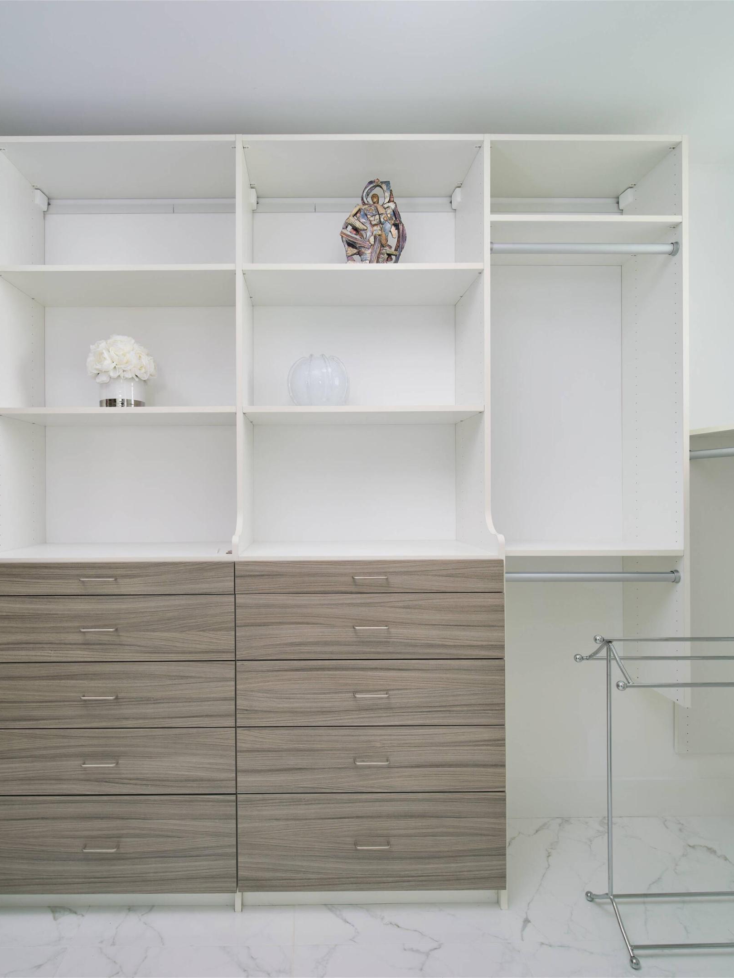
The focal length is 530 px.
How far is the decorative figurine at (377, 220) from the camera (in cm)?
180.0
